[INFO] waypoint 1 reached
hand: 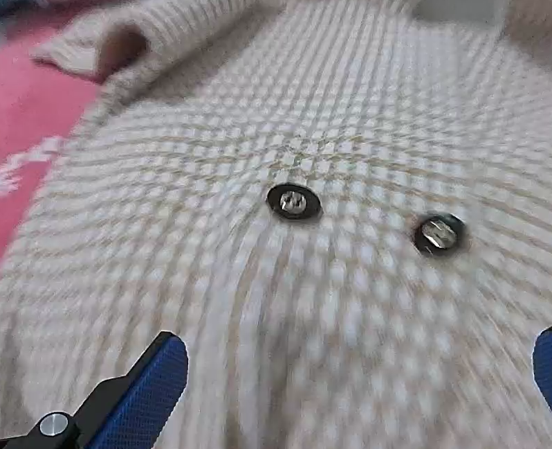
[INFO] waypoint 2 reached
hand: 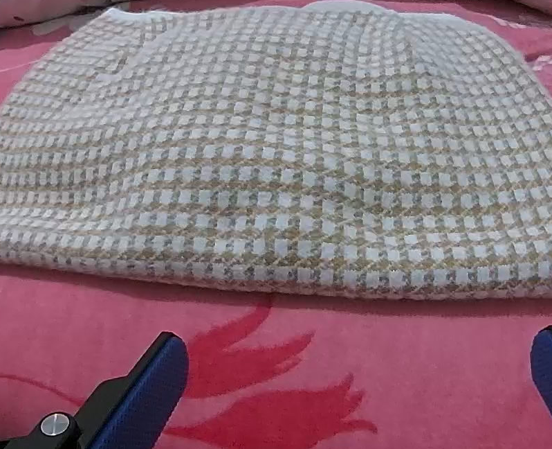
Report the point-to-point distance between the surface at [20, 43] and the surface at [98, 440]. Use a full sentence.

The distance from the surface at [20, 43] to the surface at [98, 440] is 68.7 cm.

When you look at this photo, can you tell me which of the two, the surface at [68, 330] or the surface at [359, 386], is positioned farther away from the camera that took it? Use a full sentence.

In terms of distance to the camera, between the surface at [68, 330] and the surface at [359, 386] the larger belongs to the surface at [68, 330].

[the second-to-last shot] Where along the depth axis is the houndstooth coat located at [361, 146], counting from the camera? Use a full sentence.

In camera coordinates, the houndstooth coat located at [361, 146] has a depth of 24.5 cm.

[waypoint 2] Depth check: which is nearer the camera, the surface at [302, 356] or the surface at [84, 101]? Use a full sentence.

Of the surface at [302, 356] and the surface at [84, 101], the camera is closer to the surface at [302, 356].

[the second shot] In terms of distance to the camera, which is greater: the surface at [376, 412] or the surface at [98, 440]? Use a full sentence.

Comparing the surface at [376, 412] with the surface at [98, 440], the object at greater depth is the surface at [376, 412].

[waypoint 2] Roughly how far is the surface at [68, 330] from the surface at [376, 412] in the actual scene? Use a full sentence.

Taking depth into account, the surface at [68, 330] and the surface at [376, 412] are 17.8 cm apart.

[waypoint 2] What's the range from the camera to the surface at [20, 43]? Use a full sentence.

The camera is separated from the surface at [20, 43] by 54.4 cm.

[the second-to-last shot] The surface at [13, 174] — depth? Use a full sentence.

Seen from the camera, the surface at [13, 174] lies at a depth of 30.6 cm.

